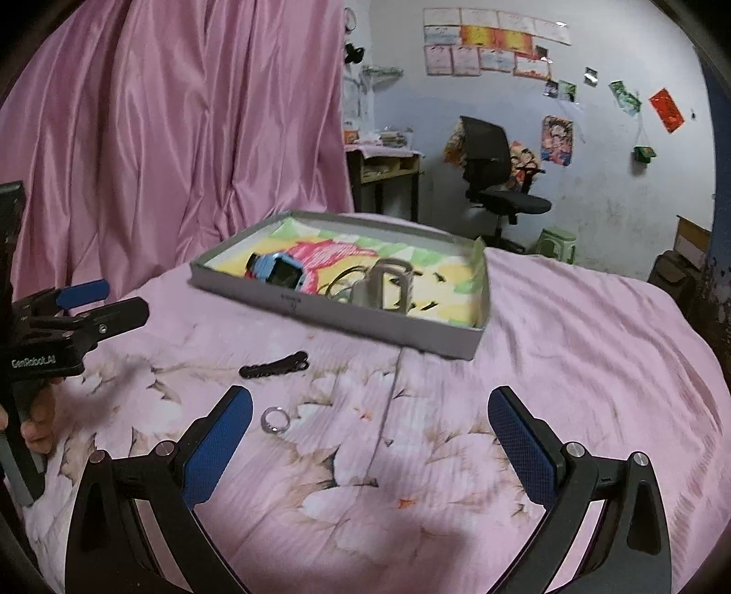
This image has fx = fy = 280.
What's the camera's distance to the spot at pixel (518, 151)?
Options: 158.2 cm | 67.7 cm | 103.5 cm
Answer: 158.2 cm
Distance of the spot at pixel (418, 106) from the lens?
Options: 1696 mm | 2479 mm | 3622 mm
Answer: 1696 mm
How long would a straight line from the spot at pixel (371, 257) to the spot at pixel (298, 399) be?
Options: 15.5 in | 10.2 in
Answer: 10.2 in
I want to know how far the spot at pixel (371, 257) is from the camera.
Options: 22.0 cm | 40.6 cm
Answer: 40.6 cm
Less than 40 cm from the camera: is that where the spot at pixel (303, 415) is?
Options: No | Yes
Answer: Yes
